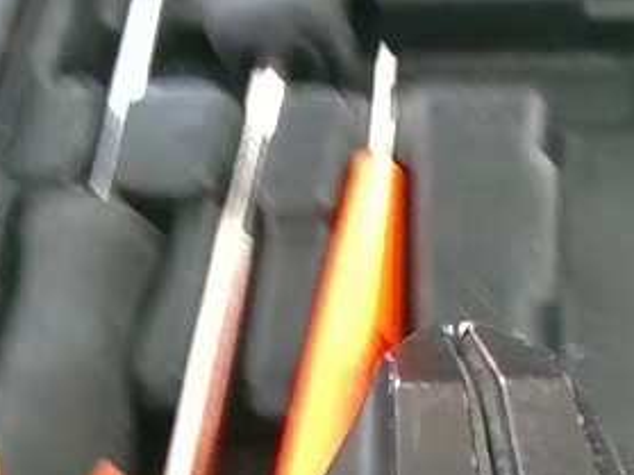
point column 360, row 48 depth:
6.1 inches
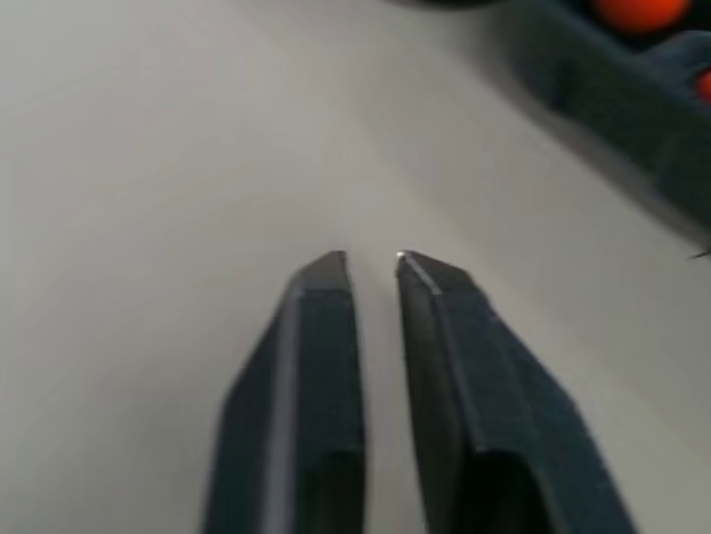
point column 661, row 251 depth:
5.1 inches
